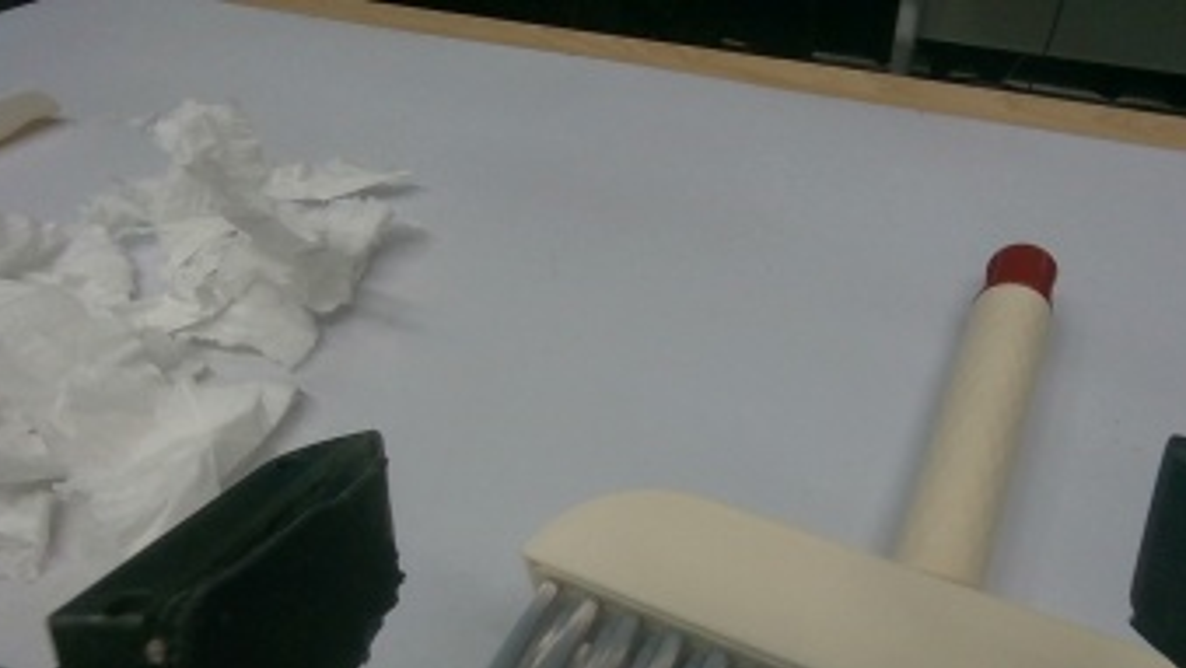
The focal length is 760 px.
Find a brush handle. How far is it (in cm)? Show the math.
Pixel: (977, 438)
Edges: (944, 400), (1018, 420)
Size in the image = √((1018 − 944)² + (420 − 400)²) = 77 px
True size ≈ 2.0 cm
Distance from the camera = focal length × true size ÷ size in the image = 760 × 2.0 ÷ 77 = 19.7 cm
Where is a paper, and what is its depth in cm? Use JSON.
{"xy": [106, 431], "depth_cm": 20.3}
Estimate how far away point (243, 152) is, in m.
0.312
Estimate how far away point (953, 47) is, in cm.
157.6
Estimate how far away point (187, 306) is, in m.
0.246
